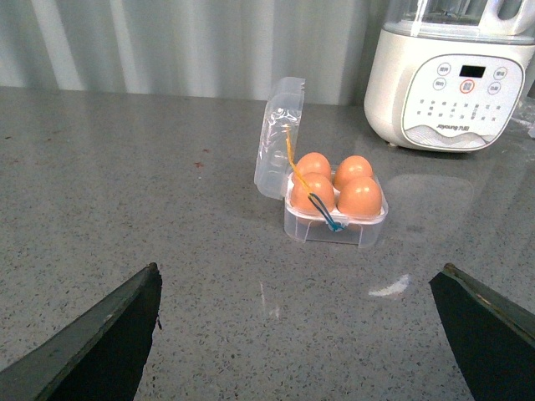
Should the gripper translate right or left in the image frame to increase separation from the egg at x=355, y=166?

left

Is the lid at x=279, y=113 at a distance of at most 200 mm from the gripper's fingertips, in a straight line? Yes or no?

No

